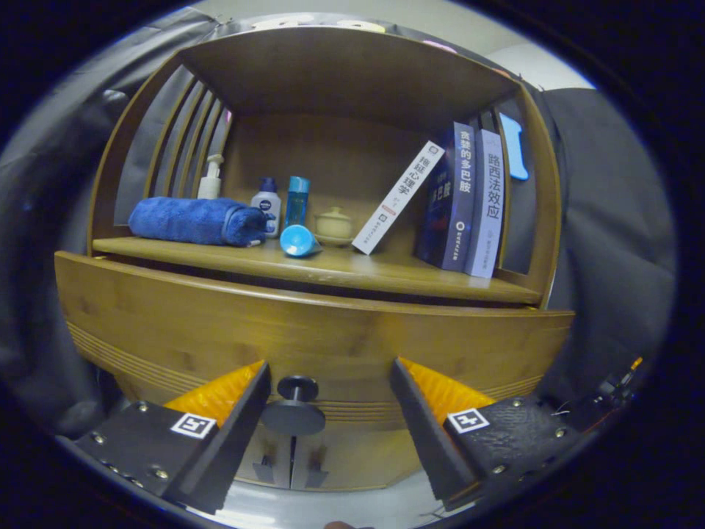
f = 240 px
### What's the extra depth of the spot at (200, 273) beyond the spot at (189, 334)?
About 5.6 cm

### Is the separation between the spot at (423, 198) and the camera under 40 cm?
No

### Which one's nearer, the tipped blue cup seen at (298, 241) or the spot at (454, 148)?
The tipped blue cup seen at (298, 241)

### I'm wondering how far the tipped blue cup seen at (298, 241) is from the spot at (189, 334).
About 14.1 cm

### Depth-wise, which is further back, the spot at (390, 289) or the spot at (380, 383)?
The spot at (390, 289)

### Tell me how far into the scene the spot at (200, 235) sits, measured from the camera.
About 23.2 cm

